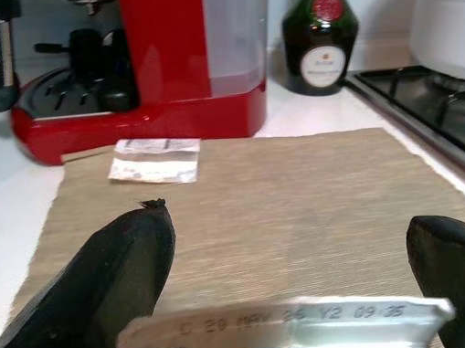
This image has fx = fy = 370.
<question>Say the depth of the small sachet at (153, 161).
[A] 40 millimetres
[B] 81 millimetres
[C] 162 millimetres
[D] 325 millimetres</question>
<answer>D</answer>
